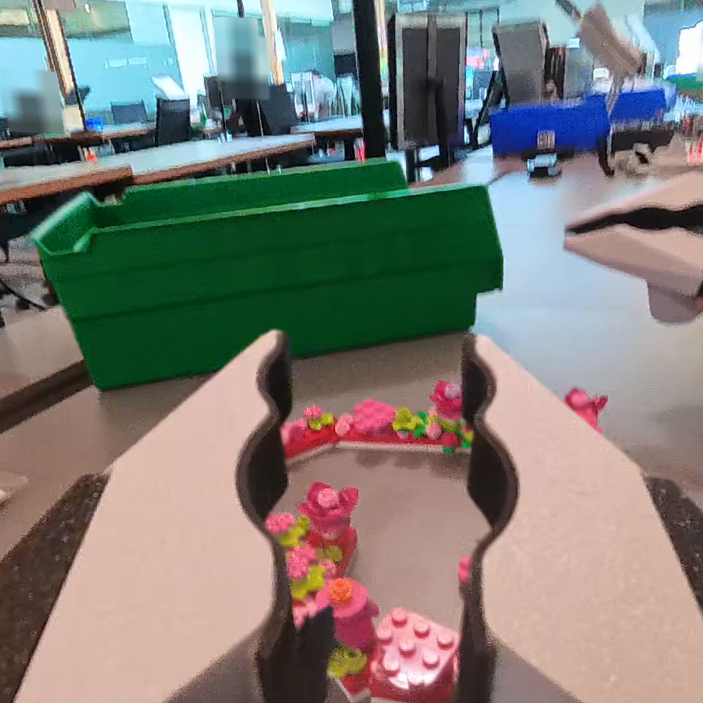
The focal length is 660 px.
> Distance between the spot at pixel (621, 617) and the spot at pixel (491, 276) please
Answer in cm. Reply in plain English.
The Euclidean distance from the spot at pixel (621, 617) to the spot at pixel (491, 276) measures 40 cm.
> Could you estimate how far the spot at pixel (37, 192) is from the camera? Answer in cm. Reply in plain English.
Looking through the camera, the spot at pixel (37, 192) is about 184 cm away.
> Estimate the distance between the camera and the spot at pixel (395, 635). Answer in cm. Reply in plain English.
The z-distance from the camera to the spot at pixel (395, 635) is 19 cm.
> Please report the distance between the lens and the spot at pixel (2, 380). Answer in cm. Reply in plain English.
Relative to the camera, the spot at pixel (2, 380) sits at a depth of 48 cm.
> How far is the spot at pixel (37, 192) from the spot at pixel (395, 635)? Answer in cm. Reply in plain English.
The distance separating the spot at pixel (37, 192) and the spot at pixel (395, 635) is roughly 192 cm.
